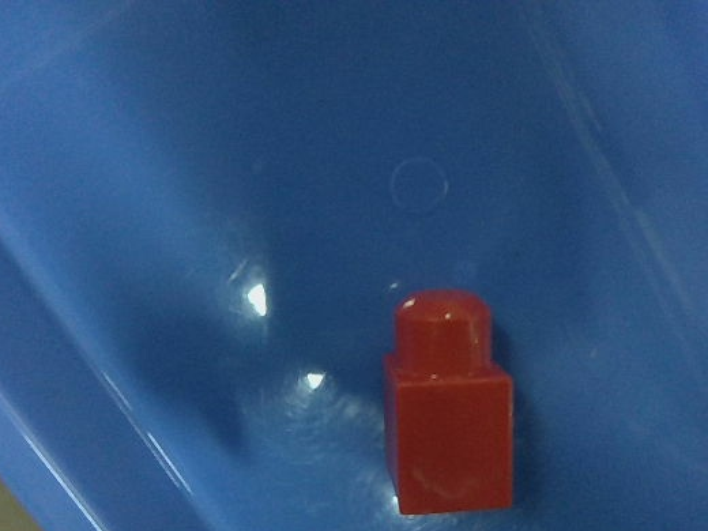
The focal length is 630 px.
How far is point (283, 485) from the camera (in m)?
0.195
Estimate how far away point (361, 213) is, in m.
0.180
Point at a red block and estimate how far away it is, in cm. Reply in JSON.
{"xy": [448, 394], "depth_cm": 16.2}
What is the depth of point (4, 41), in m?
0.163
